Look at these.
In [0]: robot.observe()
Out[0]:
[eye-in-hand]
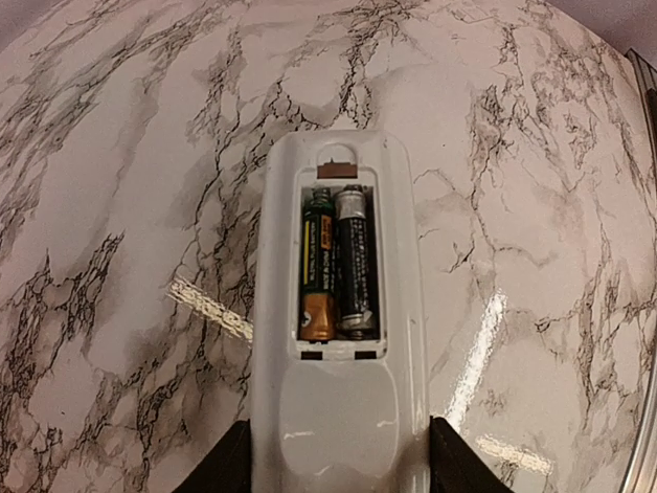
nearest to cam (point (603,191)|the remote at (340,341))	The remote at (340,341).
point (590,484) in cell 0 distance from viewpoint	6.1 in.
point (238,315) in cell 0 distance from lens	7.0 in.
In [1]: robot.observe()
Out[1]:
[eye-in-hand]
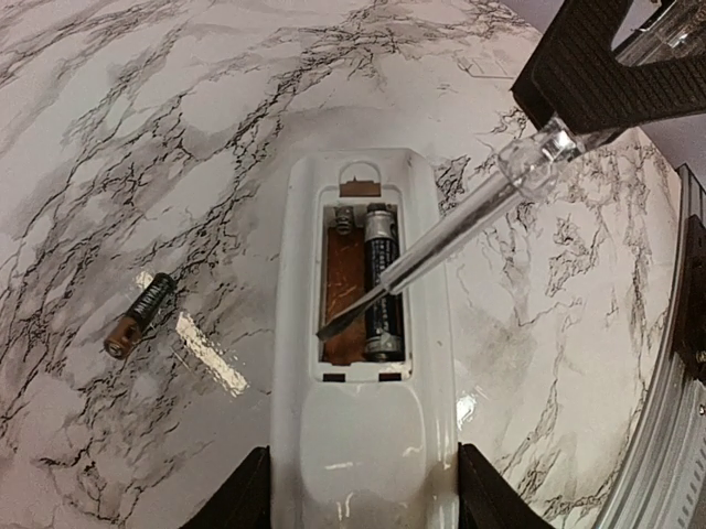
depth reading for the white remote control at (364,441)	3.2 in.
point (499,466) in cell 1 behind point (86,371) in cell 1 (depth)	1.3 in.
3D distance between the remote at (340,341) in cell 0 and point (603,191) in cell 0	11.4 in.
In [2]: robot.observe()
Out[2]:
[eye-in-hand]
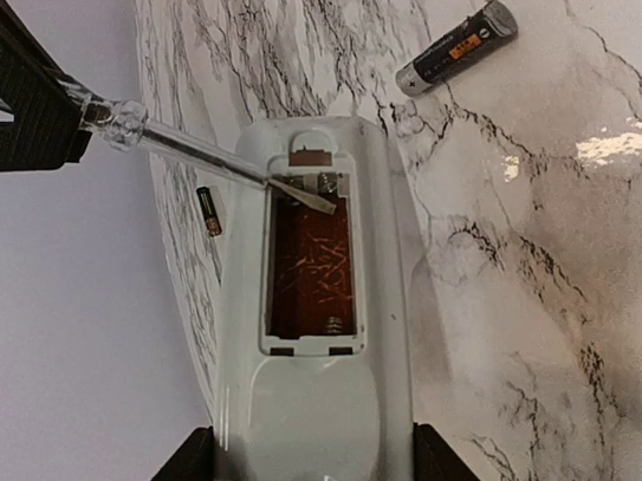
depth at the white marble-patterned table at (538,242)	3.8 in.
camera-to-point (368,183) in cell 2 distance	4.3 in.
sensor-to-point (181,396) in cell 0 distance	6.3 in.
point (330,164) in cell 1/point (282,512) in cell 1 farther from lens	Point (330,164) in cell 1.
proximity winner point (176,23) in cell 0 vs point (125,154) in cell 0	Point (125,154) in cell 0.
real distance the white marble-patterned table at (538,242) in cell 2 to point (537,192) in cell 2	0.5 in.
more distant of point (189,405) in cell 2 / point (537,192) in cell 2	Point (189,405) in cell 2.
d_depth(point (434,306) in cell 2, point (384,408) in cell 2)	2.0 in.
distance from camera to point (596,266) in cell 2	3.3 in.
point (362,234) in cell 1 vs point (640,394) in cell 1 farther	Point (640,394) in cell 1.
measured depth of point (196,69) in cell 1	7.8 in.
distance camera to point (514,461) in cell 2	4.4 in.
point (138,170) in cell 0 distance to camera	7.9 in.
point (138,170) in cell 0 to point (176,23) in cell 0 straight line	6.4 in.
